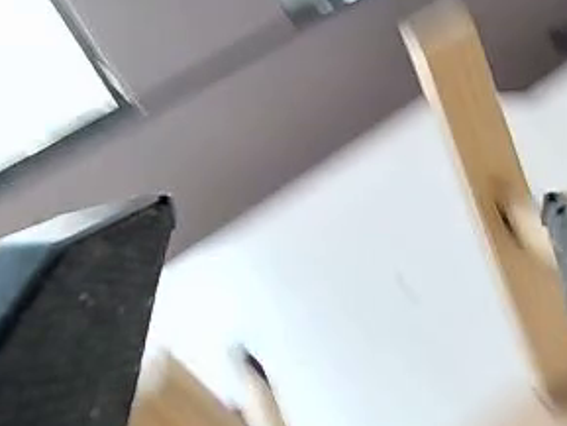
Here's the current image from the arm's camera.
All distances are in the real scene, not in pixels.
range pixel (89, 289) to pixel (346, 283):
0.553 m
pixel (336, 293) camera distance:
0.619 m
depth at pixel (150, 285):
0.102 m
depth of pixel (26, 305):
0.073 m
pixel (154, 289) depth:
0.102 m
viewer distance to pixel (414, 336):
0.482 m
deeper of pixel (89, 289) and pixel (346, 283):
pixel (346, 283)
